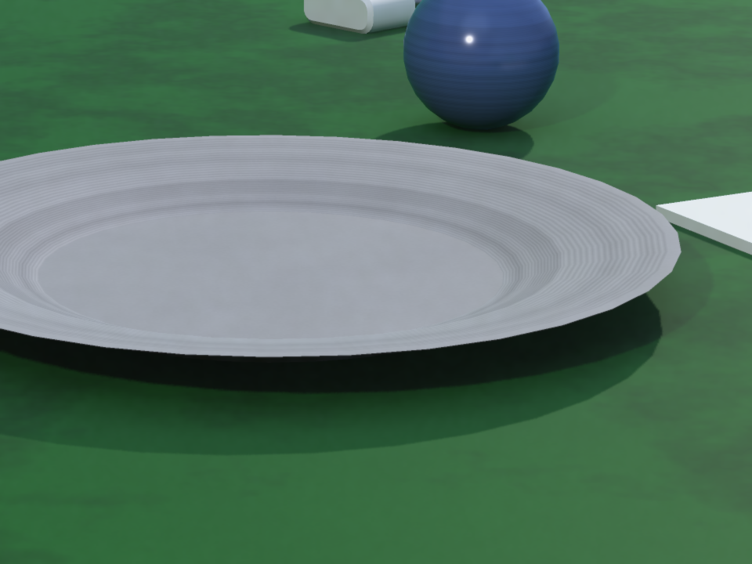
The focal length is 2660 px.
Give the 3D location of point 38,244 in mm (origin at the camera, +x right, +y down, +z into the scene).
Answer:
(-90, -10, 712)

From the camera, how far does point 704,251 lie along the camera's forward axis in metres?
0.736

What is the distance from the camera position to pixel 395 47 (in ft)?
3.283

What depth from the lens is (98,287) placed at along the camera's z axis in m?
0.680

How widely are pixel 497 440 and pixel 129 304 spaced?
123 millimetres

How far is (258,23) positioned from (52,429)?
1.546ft

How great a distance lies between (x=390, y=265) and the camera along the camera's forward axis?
70.4cm

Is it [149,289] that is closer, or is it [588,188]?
[149,289]

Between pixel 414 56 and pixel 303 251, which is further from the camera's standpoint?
pixel 414 56

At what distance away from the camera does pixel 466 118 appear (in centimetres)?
85.8

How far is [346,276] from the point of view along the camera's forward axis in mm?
693

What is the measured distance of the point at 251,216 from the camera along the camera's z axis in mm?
749

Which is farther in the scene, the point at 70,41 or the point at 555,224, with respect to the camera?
the point at 70,41

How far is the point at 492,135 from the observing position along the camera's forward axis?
0.865m

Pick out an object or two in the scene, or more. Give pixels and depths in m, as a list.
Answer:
- plate (311, 247): 0.720 m

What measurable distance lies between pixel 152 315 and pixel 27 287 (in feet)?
0.122

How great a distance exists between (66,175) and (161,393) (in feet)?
0.519

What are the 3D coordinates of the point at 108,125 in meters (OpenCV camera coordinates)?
(-0.088, -0.051, 0.871)
